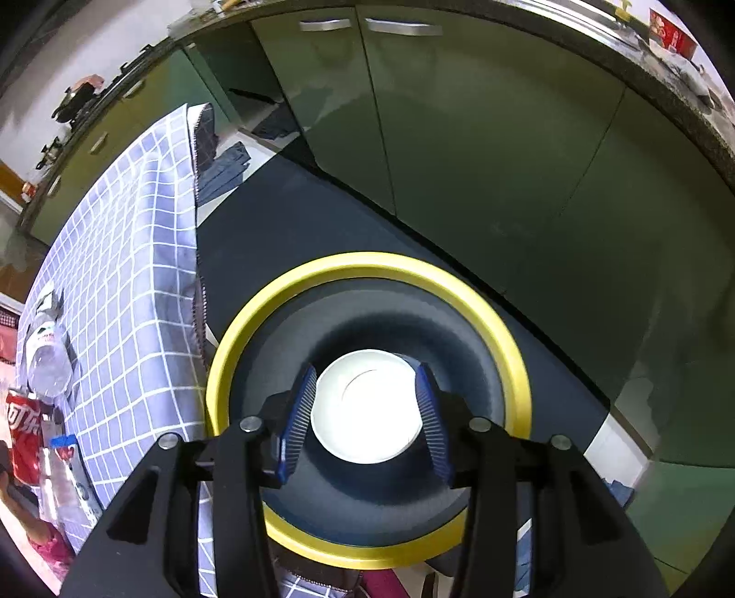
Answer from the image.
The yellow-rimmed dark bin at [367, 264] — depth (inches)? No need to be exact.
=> Maybe 8 in.
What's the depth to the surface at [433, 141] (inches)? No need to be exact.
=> Approximately 18 in.
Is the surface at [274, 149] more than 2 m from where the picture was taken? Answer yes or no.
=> no
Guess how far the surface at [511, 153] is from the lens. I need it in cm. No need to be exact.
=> Maybe 35 cm.
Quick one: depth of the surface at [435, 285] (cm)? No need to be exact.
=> The depth is 19 cm.
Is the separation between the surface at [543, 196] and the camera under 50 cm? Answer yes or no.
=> yes
